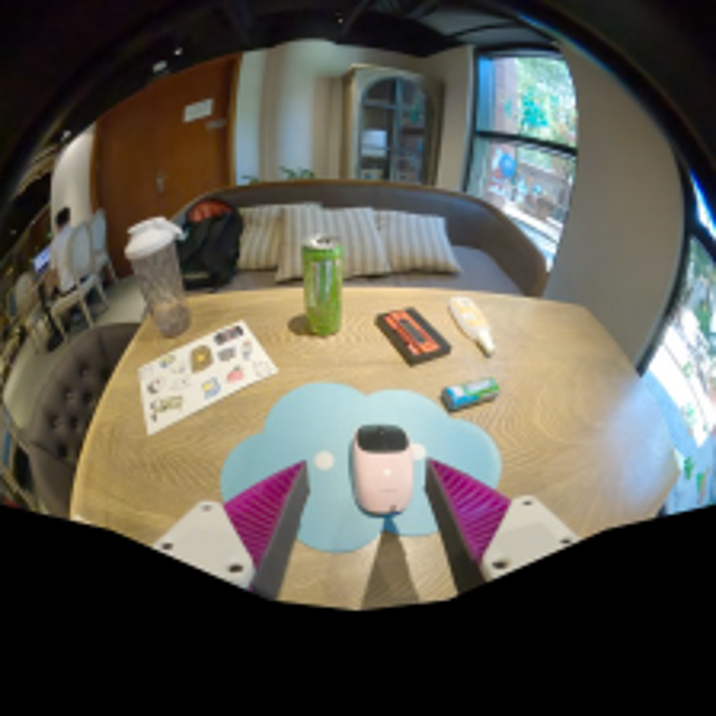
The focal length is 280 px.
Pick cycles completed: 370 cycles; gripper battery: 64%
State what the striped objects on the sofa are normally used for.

They are cushions, used to make sitting or leaning back more comfortable.

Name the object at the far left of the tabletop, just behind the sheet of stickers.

A clear shaker bottle with a white lid.

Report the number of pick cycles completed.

370 cycles

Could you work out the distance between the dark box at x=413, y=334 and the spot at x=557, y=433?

The spot at x=557, y=433 lies at a distance from the dark box at x=413, y=334 of about 27.9 centimetres.

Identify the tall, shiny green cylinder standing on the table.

It is a drink can.

